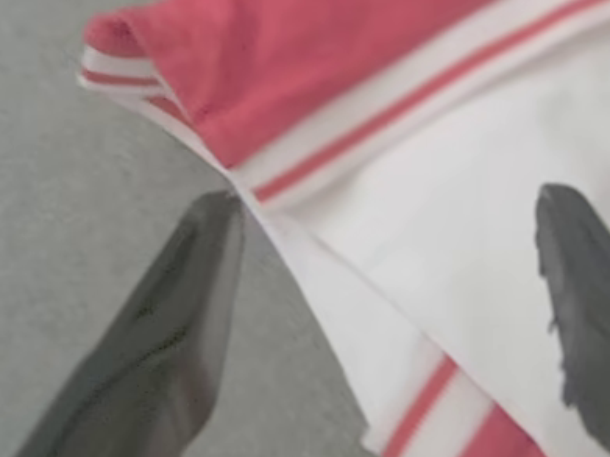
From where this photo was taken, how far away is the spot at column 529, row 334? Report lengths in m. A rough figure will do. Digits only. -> 0.15
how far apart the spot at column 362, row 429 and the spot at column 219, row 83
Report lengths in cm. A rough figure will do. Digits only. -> 8
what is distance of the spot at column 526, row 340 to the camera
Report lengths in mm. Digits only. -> 152
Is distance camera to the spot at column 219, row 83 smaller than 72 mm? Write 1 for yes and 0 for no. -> 0
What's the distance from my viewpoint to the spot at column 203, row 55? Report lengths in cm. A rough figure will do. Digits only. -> 17
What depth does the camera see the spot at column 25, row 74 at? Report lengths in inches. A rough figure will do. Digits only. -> 10
